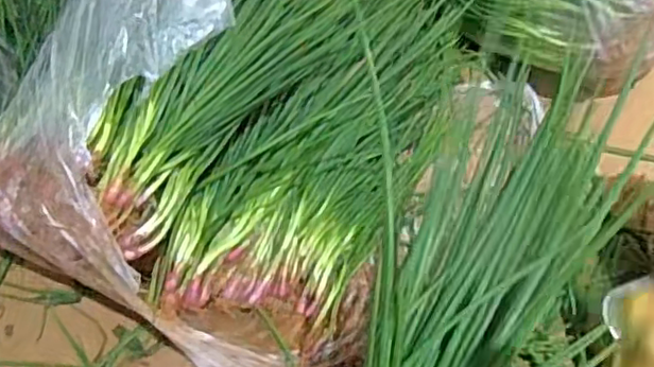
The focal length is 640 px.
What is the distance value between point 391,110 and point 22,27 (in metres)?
0.559

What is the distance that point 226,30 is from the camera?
0.686m

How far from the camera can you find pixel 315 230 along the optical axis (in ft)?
2.712

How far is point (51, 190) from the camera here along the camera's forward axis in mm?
629

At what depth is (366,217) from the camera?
2.828 feet

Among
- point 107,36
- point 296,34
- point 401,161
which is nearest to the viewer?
point 107,36

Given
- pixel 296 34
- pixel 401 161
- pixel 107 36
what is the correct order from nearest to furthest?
pixel 107 36 → pixel 296 34 → pixel 401 161

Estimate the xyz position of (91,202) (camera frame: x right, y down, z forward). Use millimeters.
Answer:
(-238, 19, 621)

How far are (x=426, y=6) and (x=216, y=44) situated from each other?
1.137 feet

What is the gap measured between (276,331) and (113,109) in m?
0.347

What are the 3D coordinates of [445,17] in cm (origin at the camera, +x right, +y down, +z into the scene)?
(16.5, -23.7, 91.5)

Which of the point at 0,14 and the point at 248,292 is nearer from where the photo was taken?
the point at 248,292

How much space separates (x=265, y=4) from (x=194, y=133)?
17.1 centimetres

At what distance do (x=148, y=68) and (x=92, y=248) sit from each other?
0.196 metres

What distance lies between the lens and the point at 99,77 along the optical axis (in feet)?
2.083

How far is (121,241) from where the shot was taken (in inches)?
25.67

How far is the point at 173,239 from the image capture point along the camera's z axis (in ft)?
2.342

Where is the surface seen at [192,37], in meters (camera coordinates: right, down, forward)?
(-0.146, -0.158, 0.667)

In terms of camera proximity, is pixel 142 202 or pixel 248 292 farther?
pixel 248 292

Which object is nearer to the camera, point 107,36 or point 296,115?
point 107,36

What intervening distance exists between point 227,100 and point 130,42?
124mm

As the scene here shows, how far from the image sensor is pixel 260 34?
0.707 m

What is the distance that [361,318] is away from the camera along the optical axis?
0.838m
